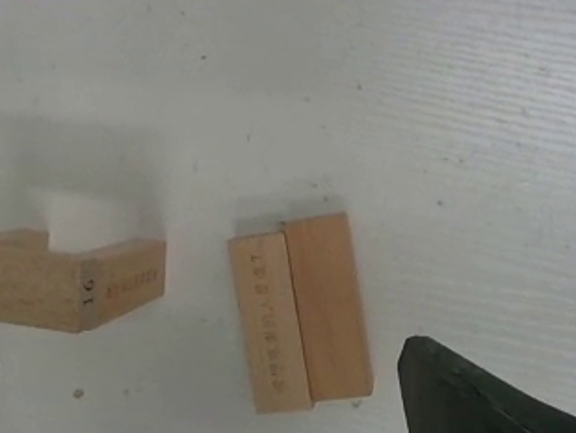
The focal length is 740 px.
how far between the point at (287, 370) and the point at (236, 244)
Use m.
0.056
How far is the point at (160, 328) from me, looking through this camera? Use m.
0.324
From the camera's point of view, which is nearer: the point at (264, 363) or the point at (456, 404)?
point at (456, 404)
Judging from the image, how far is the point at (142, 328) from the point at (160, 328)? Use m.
0.009
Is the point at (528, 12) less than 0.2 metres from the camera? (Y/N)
N.
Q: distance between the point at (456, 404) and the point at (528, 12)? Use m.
0.214
